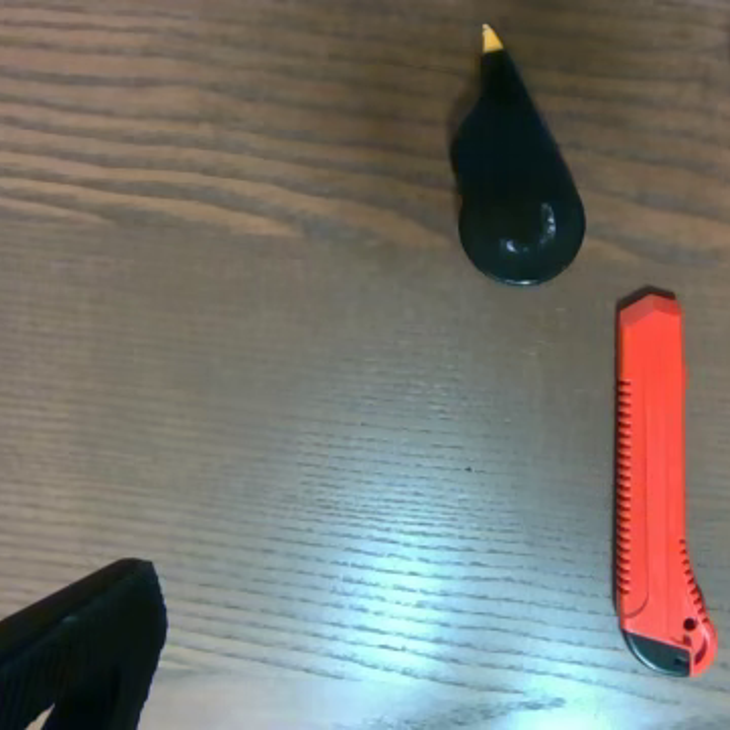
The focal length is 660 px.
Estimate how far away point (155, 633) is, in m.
0.097
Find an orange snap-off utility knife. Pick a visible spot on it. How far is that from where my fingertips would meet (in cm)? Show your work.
Where the fingertips would meet: pixel (456, 599), depth ≈ 9.5 cm
Orange snap-off utility knife: pixel (668, 629), depth ≈ 25.4 cm
Ahead = object depth − fingertip depth = 25.4 − 9.5 = 15.9 cm
Right of the fingertips ≈ 8.0 cm
Down from the fingertips ≈ 6.8 cm
Distance = √(ahead² + right² + down²) = √(15.9² + 8.0² + 6.8²) = 19.1 cm
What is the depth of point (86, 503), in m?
0.271
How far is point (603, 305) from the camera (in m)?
0.261
